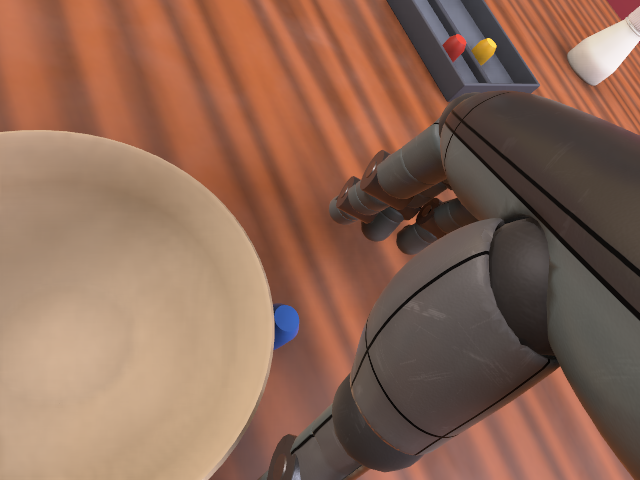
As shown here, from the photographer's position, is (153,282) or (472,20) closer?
(153,282)

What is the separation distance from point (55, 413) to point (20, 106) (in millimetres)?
136

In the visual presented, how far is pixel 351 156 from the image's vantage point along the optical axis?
0.305 meters

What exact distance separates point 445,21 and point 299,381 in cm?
38.7

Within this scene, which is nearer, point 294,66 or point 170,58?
point 170,58

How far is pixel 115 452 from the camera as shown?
156 millimetres

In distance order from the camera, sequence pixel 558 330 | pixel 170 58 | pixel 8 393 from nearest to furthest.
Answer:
1. pixel 558 330
2. pixel 8 393
3. pixel 170 58

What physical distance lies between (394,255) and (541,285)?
20.4cm

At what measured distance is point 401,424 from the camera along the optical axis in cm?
10.2

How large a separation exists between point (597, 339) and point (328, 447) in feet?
0.271

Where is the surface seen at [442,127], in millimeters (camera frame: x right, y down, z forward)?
(38, -35, 143)

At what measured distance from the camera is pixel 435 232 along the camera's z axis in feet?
0.758

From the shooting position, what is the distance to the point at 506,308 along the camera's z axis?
8.3 cm

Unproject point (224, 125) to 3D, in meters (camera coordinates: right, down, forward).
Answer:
(-0.054, -0.065, 0.262)

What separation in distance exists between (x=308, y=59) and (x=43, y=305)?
0.237 m

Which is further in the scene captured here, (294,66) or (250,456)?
(294,66)

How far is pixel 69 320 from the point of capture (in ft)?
0.568

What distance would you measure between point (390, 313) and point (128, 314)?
126 millimetres

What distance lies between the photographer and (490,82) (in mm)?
431

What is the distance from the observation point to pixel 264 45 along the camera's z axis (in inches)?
12.24

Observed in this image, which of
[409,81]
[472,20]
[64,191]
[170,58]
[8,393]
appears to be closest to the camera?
[8,393]

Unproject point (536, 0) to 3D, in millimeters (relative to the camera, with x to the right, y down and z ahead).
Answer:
(300, -332, 645)

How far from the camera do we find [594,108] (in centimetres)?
56.9
